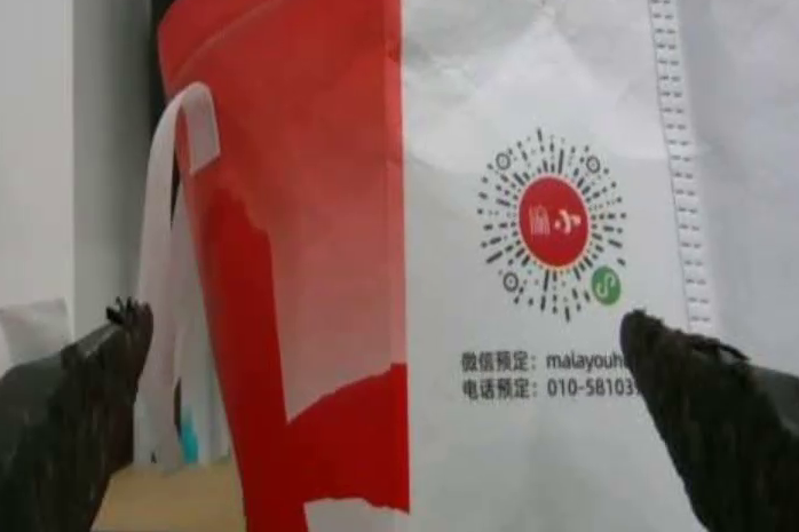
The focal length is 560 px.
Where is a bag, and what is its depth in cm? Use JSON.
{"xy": [436, 144], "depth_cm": 17.7}
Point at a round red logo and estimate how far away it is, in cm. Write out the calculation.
Pixel: (554, 228)
Edges: (519, 221), (588, 221)
Size in the image = 588 - 519 = 69 px
Actual size: about 2.2 cm
Distance from the camera = focal length * actual size / size in the image = 560 * 2.2 / 69 = 17.9 cm
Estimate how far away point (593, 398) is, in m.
0.17
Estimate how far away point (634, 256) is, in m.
0.17
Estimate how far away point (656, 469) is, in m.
0.17
